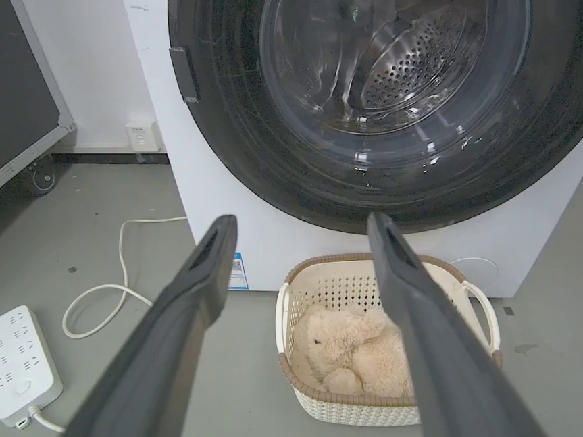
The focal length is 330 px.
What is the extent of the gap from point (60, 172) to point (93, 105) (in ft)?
0.976

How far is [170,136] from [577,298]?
83.9cm

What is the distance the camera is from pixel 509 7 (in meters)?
0.341

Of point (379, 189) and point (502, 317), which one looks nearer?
point (379, 189)

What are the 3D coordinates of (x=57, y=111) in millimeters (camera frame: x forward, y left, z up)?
(1050, 738, 338)

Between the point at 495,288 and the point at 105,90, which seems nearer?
the point at 495,288

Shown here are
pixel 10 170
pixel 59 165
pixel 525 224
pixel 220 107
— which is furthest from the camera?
pixel 59 165

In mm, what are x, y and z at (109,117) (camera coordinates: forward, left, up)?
(1097, 598, 331)

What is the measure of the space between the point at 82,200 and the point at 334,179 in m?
0.914

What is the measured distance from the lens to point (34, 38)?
3.050ft

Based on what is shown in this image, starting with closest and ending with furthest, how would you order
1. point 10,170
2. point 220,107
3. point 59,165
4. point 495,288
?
point 220,107, point 495,288, point 10,170, point 59,165

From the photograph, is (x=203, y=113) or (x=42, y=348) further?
(x=42, y=348)

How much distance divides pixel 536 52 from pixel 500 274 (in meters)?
0.402

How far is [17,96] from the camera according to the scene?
0.901m

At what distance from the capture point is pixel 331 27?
391mm

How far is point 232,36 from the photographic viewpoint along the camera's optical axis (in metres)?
0.374

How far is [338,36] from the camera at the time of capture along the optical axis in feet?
1.306

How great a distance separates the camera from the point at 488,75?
397 millimetres

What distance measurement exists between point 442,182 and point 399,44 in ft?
0.609

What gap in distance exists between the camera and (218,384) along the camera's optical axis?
22.75 inches

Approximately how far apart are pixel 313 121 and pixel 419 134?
15.3cm

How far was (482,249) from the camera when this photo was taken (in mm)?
550

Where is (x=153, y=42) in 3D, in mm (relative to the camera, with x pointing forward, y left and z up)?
(392, 166, 211)
